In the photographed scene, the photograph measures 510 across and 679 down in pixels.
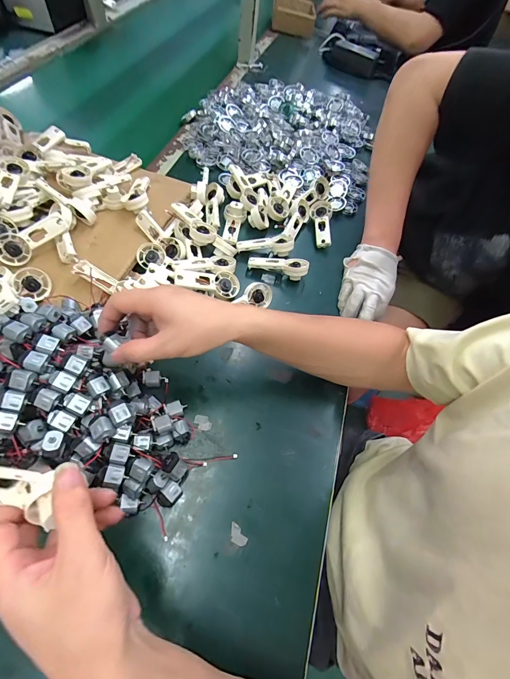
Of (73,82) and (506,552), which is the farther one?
(73,82)

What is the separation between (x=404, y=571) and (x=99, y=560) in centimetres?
24.6

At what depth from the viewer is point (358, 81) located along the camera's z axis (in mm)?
895

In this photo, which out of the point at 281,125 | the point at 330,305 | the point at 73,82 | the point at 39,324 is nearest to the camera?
the point at 39,324

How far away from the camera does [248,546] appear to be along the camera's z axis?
0.33m

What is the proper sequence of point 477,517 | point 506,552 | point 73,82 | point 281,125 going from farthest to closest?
point 73,82 → point 281,125 → point 477,517 → point 506,552

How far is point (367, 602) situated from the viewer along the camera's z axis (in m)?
0.30

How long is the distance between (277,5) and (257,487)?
51.21 inches

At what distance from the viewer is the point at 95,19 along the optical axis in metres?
0.87

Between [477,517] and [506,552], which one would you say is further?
[477,517]

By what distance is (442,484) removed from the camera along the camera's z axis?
0.921ft

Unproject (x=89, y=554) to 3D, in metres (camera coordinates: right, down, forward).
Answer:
(-0.100, 0.129, 0.195)

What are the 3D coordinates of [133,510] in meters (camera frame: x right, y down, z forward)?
(-0.120, 0.169, 0.321)

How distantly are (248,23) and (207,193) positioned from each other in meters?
0.55

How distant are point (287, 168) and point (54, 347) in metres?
0.53

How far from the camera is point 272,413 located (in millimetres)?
408

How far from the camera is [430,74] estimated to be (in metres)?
0.47

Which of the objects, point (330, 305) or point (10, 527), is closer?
point (10, 527)

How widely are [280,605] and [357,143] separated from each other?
2.721ft

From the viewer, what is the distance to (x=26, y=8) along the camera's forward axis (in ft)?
2.57

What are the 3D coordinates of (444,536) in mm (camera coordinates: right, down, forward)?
(144, 150, 247)

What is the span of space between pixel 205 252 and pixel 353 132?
479mm

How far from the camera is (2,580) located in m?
0.19
